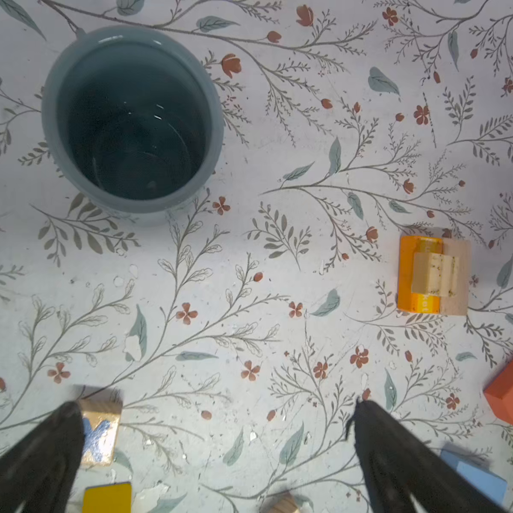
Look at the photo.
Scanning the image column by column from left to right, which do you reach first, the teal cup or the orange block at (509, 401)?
The teal cup.
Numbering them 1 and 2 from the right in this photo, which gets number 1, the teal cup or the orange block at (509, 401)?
The orange block.
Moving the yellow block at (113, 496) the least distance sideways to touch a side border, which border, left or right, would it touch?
Left.
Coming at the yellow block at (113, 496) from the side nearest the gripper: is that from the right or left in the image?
Right.
